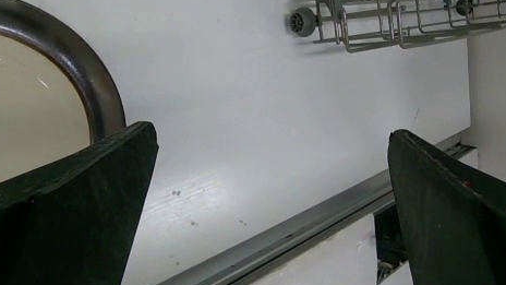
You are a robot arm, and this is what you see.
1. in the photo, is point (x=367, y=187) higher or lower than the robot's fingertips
lower
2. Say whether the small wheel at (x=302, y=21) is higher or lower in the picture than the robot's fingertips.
higher
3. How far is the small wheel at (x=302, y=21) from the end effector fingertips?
38.1 centimeters
